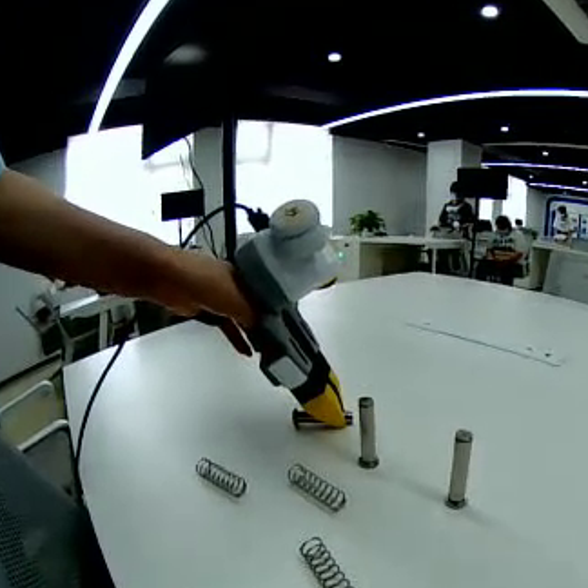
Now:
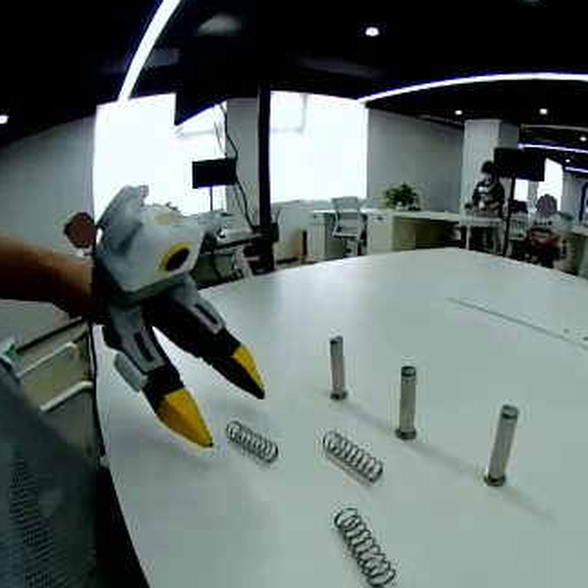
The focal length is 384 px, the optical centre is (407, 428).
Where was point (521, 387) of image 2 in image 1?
[486, 408]
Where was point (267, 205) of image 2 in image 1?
[233, 238]
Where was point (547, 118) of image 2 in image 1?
[508, 136]
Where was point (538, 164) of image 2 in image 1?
[501, 182]
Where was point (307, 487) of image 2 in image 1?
[274, 519]
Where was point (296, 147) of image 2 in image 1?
[262, 177]
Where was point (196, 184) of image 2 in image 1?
[165, 216]
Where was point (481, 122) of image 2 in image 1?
[444, 143]
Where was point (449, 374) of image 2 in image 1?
[411, 401]
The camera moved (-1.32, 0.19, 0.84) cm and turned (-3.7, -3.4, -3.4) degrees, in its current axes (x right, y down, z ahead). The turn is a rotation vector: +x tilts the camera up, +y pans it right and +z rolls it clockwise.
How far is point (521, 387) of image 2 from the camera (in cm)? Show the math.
Match in image 1: (486, 408)
Lens distortion: small
With the camera's turn undone = (486, 408) rotated by (3.7, 3.4, 3.4) degrees = (512, 388)
Disparity in x = 512 - 521 = -9 px, too small to triangulate
Depth by eye ≈ 38.7 cm
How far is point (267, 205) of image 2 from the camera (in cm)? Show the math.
Match in image 1: (233, 238)
Lens distortion: too large to triangulate
Depth by eye ≈ 92.4 cm
